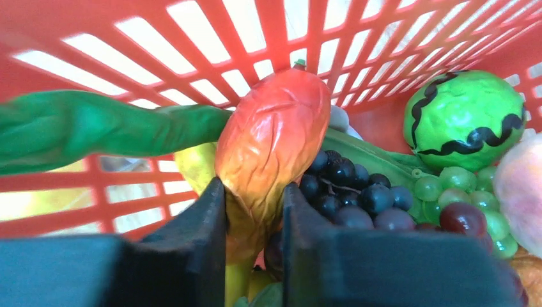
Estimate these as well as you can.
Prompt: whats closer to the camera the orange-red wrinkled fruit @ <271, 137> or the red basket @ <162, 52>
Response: the red basket

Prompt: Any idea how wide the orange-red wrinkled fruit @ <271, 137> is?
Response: ~3.9 cm

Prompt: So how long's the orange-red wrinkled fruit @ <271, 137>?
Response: ~7.6 cm

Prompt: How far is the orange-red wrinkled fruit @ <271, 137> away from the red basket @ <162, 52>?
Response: ~5.3 cm

